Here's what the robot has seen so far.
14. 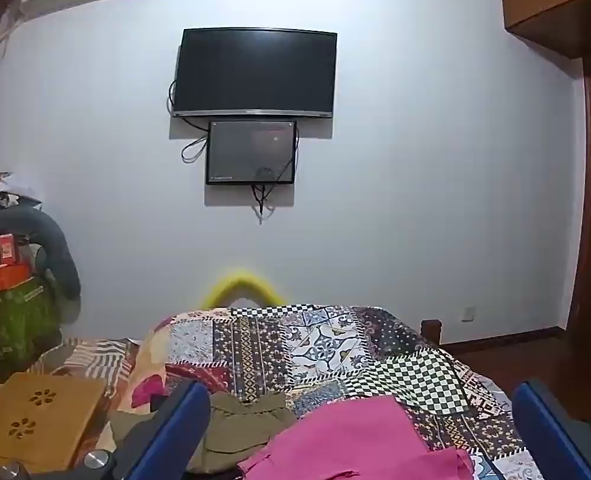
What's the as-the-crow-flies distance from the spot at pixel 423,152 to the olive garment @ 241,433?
1.62 meters.

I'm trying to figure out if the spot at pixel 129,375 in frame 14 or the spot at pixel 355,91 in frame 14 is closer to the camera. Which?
The spot at pixel 129,375 in frame 14.

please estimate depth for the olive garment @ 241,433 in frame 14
0.58 meters.

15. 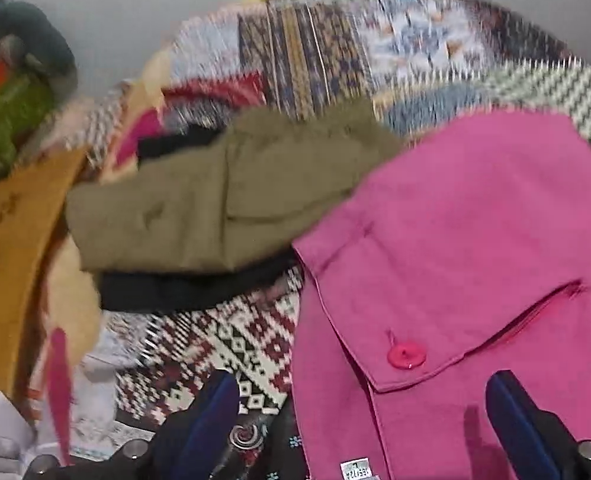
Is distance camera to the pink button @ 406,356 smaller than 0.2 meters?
Yes.

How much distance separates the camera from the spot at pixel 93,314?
0.29 meters.

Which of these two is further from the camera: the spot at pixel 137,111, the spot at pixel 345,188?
The spot at pixel 137,111.

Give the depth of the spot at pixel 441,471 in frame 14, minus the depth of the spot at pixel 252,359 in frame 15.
0.17 meters.

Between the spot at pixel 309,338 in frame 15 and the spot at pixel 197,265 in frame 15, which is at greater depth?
The spot at pixel 197,265 in frame 15.

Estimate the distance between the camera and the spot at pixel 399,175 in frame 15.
0.25 meters.

